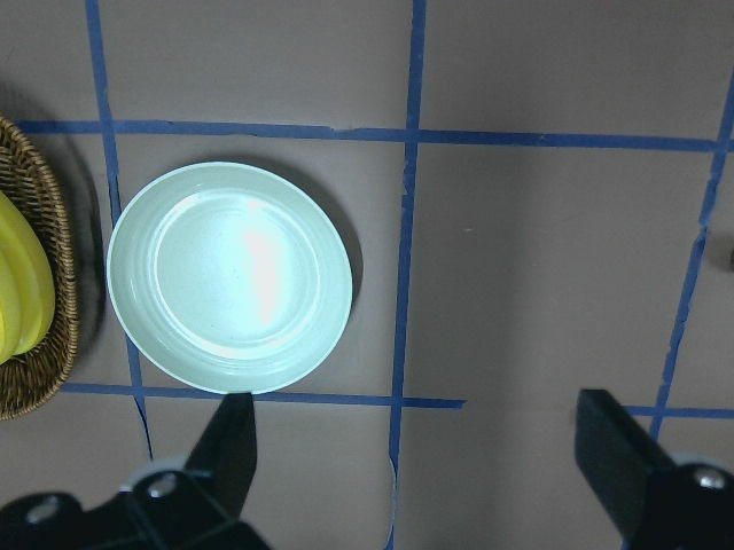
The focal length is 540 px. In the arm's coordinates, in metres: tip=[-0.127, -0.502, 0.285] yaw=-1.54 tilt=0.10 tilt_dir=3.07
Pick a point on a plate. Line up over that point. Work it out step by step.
Plate: pixel (231, 275)
Going straight down, the gripper lands at: (401, 215)
Offset right in the image ≈ -0.142 m
Offset up in the image ≈ -0.047 m
Image right, in the arm's axes = (cos(yaw), sin(yaw)) = (cos(-1.54), sin(-1.54)) = (0.031, -1.000)
Image up, in the arm's axes = (-sin(yaw), cos(yaw)) = (1.000, 0.031)
Move = offset right × image right + offset up × image up = -0.142 × (0.031, -1.000) + (-0.047) × (1.000, 0.031) = (-0.051, 0.141) m
New position = tip + move = (-0.127, -0.502) + (-0.051, 0.141) = (-0.178, -0.361) m
Distance to move = √((-0.051)² + 0.141²) = 0.150 m
Lined up to begin with (within 0.02 m)? 0.150 ≥ 0.02, so no
